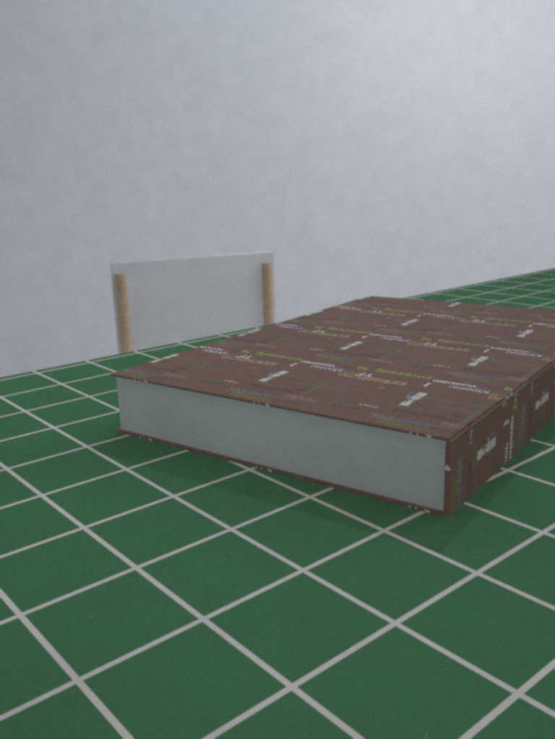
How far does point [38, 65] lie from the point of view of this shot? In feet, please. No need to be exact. 7 ft
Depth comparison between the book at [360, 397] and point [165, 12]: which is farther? point [165, 12]
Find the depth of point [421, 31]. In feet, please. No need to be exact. 8 ft
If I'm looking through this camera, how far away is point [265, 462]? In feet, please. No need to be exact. 1 ft
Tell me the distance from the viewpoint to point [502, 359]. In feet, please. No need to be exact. 1 ft
